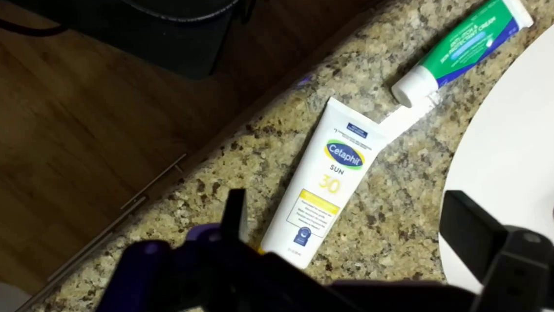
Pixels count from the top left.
* **depth reading for point (67, 275) (centimetres):** 33.0
* **more distant: point (79, 66) or point (511, 210):** point (79, 66)
* **front-most of point (338, 65), point (309, 4):** point (338, 65)
* **point (81, 169) minus point (417, 76) depth (centimetres):** 86.4
* **Euclidean point (79, 66)–point (81, 169) (centimetres):** 31.7
